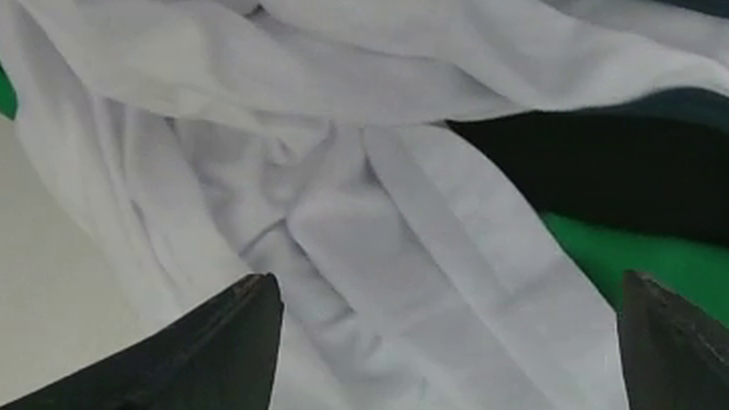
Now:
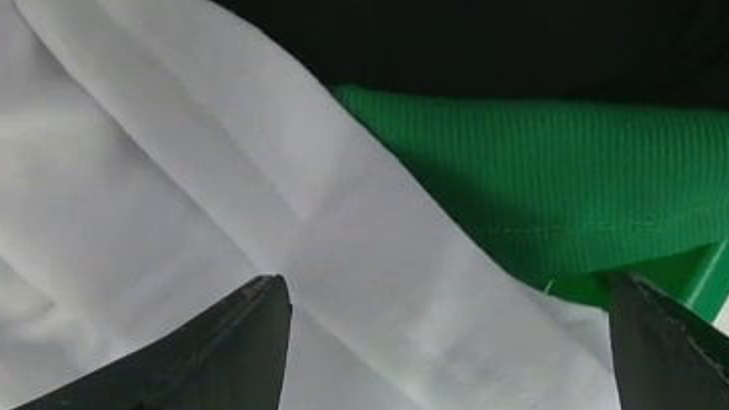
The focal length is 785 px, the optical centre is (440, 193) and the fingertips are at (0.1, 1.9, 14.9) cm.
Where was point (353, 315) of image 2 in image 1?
[535, 355]
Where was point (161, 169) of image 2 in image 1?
[425, 247]
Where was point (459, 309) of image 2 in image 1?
[603, 358]
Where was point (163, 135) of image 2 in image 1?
[429, 227]
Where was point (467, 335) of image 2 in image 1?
[606, 377]
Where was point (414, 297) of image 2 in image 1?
[575, 347]
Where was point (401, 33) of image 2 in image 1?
[588, 184]
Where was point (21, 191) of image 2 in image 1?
[349, 243]
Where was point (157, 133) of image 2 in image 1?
[426, 225]
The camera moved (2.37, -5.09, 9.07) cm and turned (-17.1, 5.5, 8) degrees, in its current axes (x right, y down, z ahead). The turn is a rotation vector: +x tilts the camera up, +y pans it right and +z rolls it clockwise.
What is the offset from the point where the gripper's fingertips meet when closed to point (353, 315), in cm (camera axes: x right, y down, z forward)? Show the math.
Match in image 1: (535, 355)
Lens distortion: small
With the camera's turn undone = (535, 355) rotated by (17.1, -5.5, -8) degrees = (463, 109)
Disparity in y = 109 - 315 = -206 px
Pixels from centre = 109 - 193 = -84 px
Depth = (focal length * move down - pixels from centre * move ahead) / disparity = (785 * (-5.09) - (-84) * 9.07) / (-206) = (-3995.65 - (-761.88)) / (-206) = -3233.77 / (-206) = 15.7 cm
Right of the camera = (x - centre x) * depth / focal length = (353 - 440) * 15.7 / 785 = -1.7 cm
Down from the camera = (y - centre y) * depth / focal length = (315 - 193) * 15.7 / 785 = 2.4 cm
From the fingertips = (right, down, depth) - fingertips = (-1.7, 2.4, 15.7) - (0.1, 1.9, 14.9) = (-1.8, 0.5, 0.8) cm
Would the fingertips close on that exact spot? yes
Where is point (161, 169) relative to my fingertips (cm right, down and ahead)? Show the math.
Match in image 1: (425, 247)
Lens distortion: small
With the camera's turn undone = (425, 247) rotated by (17.1, -5.5, -8) degrees = (339, 17)
Disparity in x = 339 - 161 = 178 px
Pixels from centre = 339 - 440 = -101 px
Depth = (focal length * move right - pixels from centre * move ahead) / disparity = (785 * 2.37 - (-101) * 9.07) / 178 = (1860.45 - (-916.07)) / 178 = 2776.52 / 178 = 15.6 cm
Right of the camera = (x - centre x) * depth / focal length = (161 - 440) * 15.6 / 785 = -5.5 cm
Down from the camera = (y - centre y) * depth / focal length = (169 - 193) * 15.6 / 785 = -0.5 cm
From the fingertips = (right, down, depth) - fingertips = (-5.5, -0.5, 15.6) - (0.1, 1.9, 14.9) = (-5.6, -2.4, 0.7) cm
Would the fingertips close on that exact spot? no
